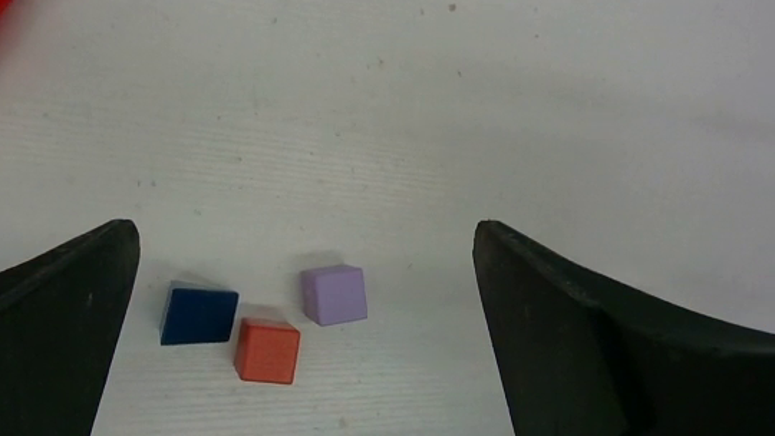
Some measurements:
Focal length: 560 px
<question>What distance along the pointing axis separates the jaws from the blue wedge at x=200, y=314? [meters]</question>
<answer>0.063 meters</answer>
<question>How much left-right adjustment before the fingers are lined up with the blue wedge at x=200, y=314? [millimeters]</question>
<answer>Left: 63 millimeters</answer>
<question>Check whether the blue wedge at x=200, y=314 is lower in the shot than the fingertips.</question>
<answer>Yes</answer>
